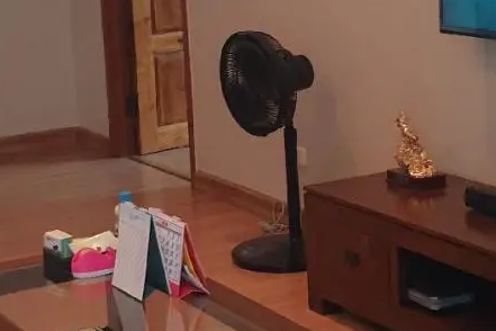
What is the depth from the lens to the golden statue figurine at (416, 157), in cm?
414.1
